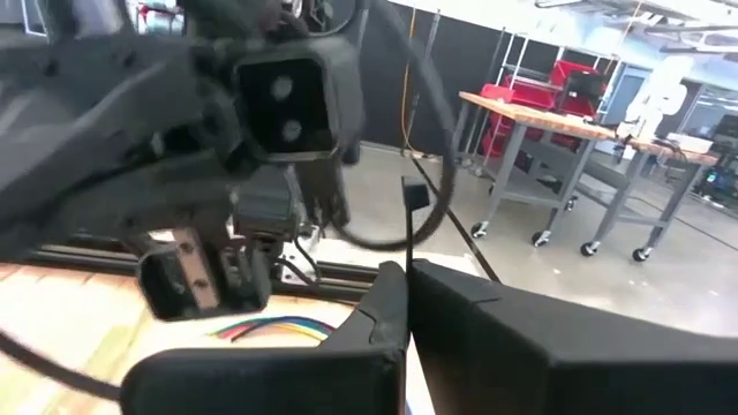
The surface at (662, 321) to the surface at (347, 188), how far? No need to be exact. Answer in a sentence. They're about 2.4 m apart.
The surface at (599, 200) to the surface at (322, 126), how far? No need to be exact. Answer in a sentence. They're about 3.7 m apart.
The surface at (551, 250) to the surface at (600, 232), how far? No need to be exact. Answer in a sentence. They're about 0.5 m apart.
